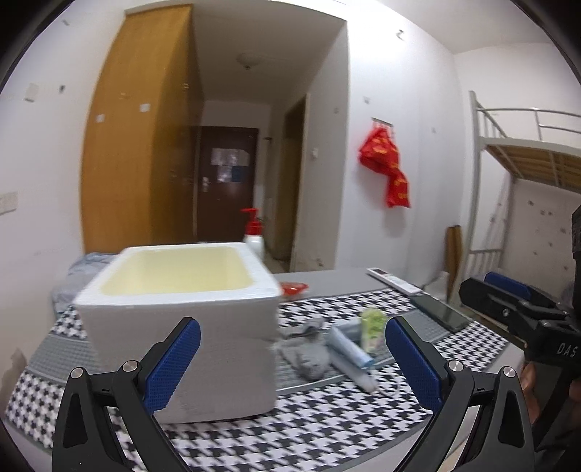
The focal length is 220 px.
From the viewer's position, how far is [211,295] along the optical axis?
160 mm

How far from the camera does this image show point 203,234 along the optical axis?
374.5 centimetres

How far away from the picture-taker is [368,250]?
164.2 centimetres

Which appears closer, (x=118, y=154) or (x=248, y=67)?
(x=118, y=154)

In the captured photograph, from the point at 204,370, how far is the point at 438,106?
2553 millimetres

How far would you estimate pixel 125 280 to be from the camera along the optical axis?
213mm

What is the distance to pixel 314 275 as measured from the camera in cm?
65.6

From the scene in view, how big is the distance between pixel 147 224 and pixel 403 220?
75.22 inches

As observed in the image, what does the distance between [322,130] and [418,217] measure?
3.721 feet

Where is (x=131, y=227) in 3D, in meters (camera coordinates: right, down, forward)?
(-1.046, -0.164, 1.178)

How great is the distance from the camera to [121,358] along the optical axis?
0.443 ft

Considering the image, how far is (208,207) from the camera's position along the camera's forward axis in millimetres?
3650

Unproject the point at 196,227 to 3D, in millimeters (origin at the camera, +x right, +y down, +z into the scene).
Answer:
(-1696, -446, 3686)

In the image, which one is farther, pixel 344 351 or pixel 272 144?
pixel 272 144

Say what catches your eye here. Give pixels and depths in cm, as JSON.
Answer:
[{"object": "grey sock", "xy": [309, 352], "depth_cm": 30.4}, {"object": "green packet", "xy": [372, 327], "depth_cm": 32.7}, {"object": "houndstooth cloth", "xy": [327, 428], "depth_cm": 19.4}, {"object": "folded face mask", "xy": [347, 350], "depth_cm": 28.8}, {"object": "white foam box", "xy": [221, 345], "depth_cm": 16.5}]

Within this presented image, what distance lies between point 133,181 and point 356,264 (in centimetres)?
166.7

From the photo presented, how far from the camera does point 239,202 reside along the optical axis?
3.800 meters
